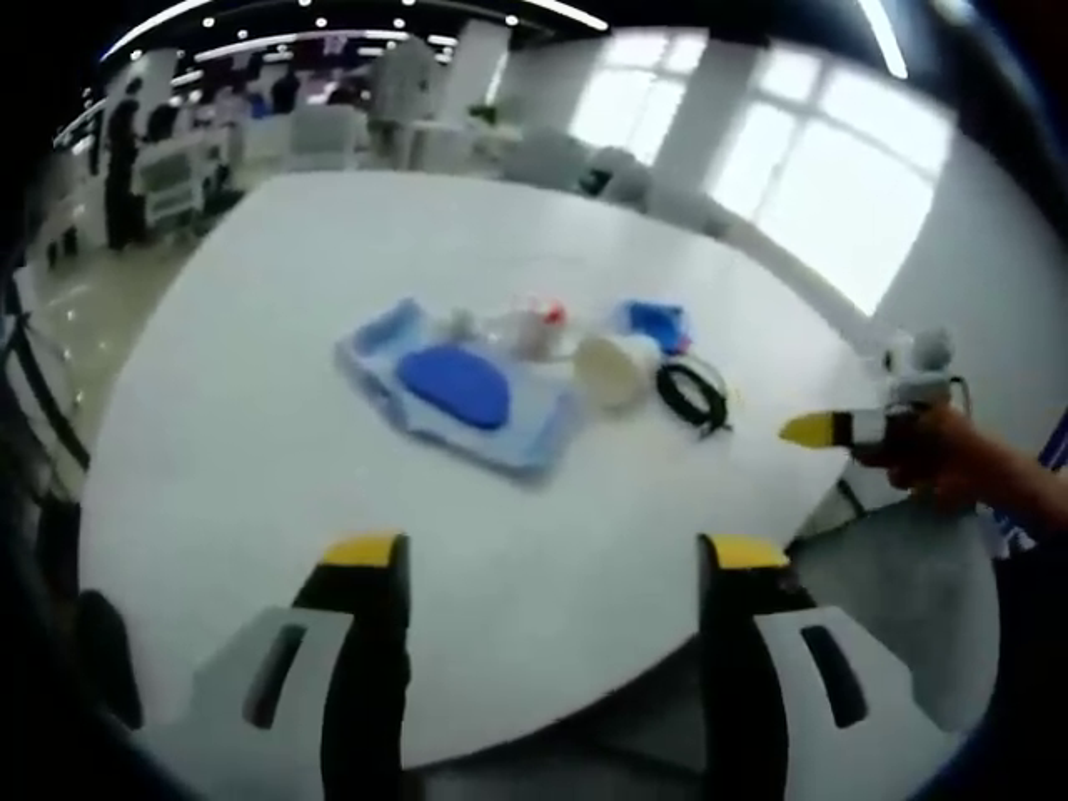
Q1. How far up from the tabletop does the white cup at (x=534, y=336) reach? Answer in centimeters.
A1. 4

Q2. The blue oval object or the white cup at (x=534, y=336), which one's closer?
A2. blue oval object

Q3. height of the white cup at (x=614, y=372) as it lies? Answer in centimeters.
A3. 6

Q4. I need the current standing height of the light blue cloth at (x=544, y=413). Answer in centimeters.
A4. 2

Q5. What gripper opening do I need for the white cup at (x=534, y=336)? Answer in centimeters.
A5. 4

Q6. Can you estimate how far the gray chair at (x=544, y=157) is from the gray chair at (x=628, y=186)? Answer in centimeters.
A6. 60

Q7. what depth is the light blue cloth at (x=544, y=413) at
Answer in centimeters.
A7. 31

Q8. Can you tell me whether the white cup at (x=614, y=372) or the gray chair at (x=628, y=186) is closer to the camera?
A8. white cup

